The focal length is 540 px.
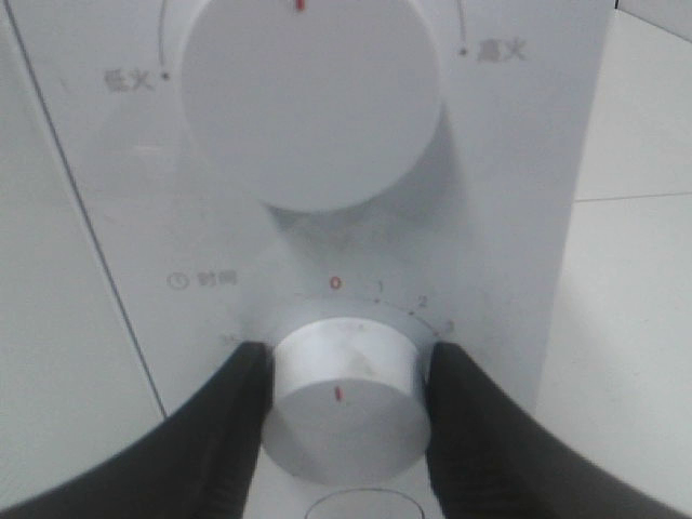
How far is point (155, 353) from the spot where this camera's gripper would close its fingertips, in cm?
4.4

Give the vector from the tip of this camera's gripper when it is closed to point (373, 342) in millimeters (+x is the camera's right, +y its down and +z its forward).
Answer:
(6, -10, -7)

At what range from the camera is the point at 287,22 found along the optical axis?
6.9 centimetres

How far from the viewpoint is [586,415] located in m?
0.238

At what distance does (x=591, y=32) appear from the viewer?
87 mm

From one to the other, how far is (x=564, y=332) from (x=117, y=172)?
248 millimetres

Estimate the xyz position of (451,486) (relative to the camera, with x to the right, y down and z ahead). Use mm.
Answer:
(19, 45, 100)

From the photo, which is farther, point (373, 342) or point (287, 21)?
point (373, 342)

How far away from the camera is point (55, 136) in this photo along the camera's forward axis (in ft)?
0.308

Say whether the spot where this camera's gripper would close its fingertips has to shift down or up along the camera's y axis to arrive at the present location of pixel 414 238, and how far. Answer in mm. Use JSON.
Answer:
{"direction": "up", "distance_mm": 32}

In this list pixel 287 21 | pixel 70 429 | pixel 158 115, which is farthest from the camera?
pixel 70 429

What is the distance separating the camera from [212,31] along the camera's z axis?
0.229 feet

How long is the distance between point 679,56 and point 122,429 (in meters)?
0.733

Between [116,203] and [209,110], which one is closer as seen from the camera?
[209,110]

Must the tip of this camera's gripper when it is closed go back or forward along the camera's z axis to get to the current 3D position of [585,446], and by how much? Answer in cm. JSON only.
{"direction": "forward", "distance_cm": 10.5}

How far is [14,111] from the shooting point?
91 mm

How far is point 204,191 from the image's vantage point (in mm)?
100

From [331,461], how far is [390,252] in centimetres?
4.7

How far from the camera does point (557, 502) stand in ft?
0.214

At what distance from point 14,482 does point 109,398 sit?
0.153ft

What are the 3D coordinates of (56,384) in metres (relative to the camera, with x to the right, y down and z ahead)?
(-0.067, 0.034, 0.127)

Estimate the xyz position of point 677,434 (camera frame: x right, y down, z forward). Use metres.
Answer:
(0.138, 0.081, 0.227)

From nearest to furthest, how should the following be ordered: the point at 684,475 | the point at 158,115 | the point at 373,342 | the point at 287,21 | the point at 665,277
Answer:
the point at 287,21 < the point at 158,115 < the point at 373,342 < the point at 684,475 < the point at 665,277

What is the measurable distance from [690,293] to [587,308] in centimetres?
5.8

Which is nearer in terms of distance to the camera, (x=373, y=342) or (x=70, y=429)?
(x=373, y=342)

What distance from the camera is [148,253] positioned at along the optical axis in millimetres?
108

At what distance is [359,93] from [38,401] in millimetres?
111
